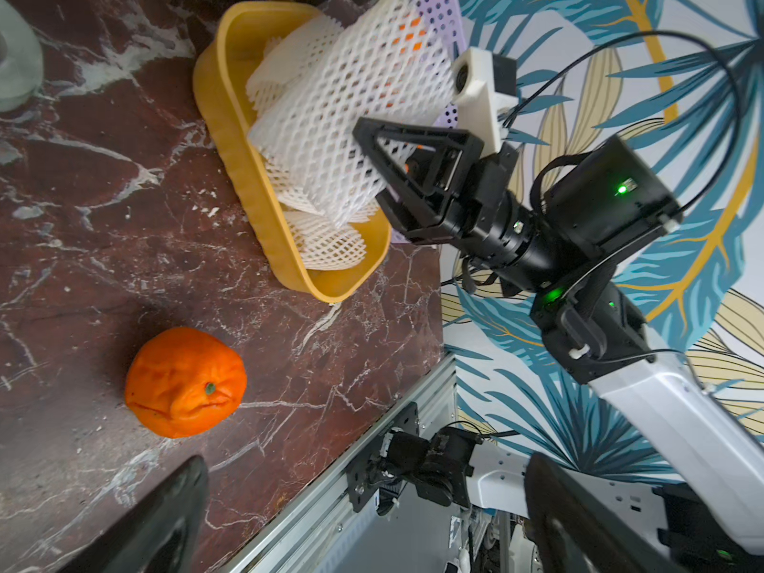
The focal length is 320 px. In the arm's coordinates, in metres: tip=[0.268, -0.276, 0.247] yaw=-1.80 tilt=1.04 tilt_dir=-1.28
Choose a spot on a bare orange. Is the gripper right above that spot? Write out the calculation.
Bare orange: pixel (186, 382)
Where the gripper would land: (94, 359)
Offset right in the image ≈ 0.030 m
Offset up in the image ≈ -0.011 m
Image right, in the arm's axes = (cos(yaw), sin(yaw)) = (cos(-1.80), sin(-1.80)) = (-0.227, -0.974)
Image up, in the arm's axes = (-sin(yaw), cos(yaw)) = (0.974, -0.227)
Move = offset right × image right + offset up × image up = 0.030 × (-0.227, -0.974) + (-0.011) × (0.974, -0.227) = (-0.018, -0.027) m
Goal = tip + move = (0.268, -0.276) + (-0.018, -0.027) = (0.250, -0.303) m
Length of the move = √((-0.018)² + (-0.027)²) = 0.032 m
Lined up (within 0.02 m)? 0.032 ≥ 0.02, so no
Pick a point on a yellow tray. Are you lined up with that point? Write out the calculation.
Yellow tray: pixel (225, 123)
Where the gripper would land: (94, 359)
Offset right in the image ≈ 0.071 m
Offset up in the image ≈ 0.166 m
Image right, in the arm's axes = (cos(yaw), sin(yaw)) = (cos(-1.80), sin(-1.80)) = (-0.227, -0.974)
Image up, in the arm's axes = (-sin(yaw), cos(yaw)) = (0.974, -0.227)
Move = offset right × image right + offset up × image up = 0.071 × (-0.227, -0.974) + 0.166 × (0.974, -0.227) = (0.146, -0.107) m
Goal = tip + move = (0.268, -0.276) + (0.146, -0.107) = (0.414, -0.383) m
Length of the move = √(0.146² + (-0.107)²) = 0.181 m
Lined up (within 0.02 m)? 0.181 ≥ 0.02, so no
